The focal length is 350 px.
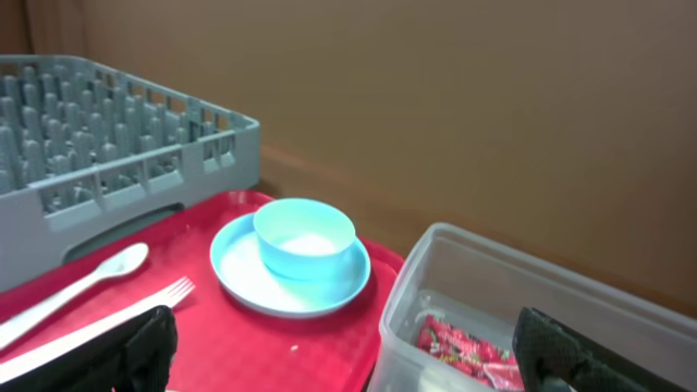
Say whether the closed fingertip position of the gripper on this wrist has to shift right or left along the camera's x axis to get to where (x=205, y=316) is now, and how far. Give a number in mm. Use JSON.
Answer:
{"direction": "left", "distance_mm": 133}

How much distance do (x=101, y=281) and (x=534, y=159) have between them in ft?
1.879

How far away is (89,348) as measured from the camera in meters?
0.068

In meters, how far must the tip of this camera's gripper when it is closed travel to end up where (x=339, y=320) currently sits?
0.284

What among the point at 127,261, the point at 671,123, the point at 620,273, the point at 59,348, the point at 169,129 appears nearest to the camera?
the point at 59,348

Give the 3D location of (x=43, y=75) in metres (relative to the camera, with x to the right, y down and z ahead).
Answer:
(-0.562, -0.221, 0.651)

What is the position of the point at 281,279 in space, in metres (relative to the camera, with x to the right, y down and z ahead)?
(-0.071, 0.095, 0.395)

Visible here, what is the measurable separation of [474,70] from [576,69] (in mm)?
131

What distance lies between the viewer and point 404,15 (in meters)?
0.541

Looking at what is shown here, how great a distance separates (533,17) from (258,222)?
0.447m

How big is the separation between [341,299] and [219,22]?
23.94 inches

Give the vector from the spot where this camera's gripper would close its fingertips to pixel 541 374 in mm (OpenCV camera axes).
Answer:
(47, 8, -12)

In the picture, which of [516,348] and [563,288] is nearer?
[516,348]

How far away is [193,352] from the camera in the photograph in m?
0.298

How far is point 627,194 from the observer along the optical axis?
0.491 meters

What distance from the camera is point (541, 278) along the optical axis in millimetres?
336

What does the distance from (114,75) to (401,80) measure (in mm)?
542

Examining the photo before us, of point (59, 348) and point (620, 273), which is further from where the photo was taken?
point (620, 273)

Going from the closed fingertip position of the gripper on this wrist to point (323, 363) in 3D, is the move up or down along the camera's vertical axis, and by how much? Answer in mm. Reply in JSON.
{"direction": "down", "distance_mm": 116}

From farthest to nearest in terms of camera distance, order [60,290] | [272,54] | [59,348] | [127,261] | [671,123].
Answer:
[272,54]
[671,123]
[127,261]
[60,290]
[59,348]

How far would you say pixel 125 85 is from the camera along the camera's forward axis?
664 mm

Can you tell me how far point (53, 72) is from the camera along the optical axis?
2.197 ft

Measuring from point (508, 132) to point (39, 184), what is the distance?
22.32 inches

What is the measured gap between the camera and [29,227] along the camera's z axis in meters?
0.304

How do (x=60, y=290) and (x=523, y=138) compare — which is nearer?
(x=60, y=290)

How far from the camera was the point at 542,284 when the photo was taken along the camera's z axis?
0.339m

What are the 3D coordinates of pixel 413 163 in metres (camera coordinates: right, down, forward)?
(0.119, -0.054, 0.618)
